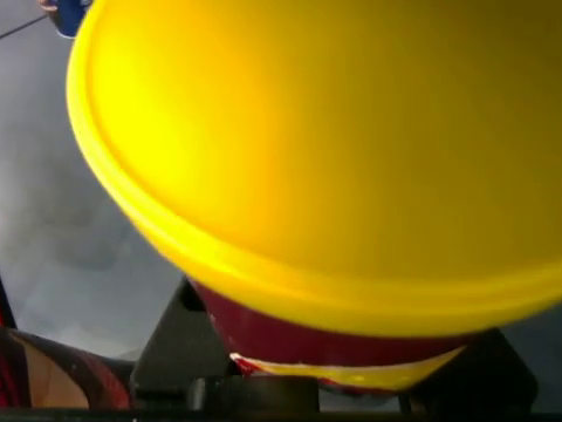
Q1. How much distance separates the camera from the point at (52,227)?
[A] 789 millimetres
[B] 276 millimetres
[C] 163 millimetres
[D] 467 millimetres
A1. [B] 276 millimetres

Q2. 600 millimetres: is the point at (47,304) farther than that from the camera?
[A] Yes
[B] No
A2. [B] No

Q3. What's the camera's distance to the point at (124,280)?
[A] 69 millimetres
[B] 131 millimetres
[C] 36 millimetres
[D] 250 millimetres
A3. [D] 250 millimetres

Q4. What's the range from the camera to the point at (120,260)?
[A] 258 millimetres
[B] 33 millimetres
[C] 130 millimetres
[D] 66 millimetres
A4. [A] 258 millimetres

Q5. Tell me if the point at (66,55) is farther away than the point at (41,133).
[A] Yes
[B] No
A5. [A] Yes

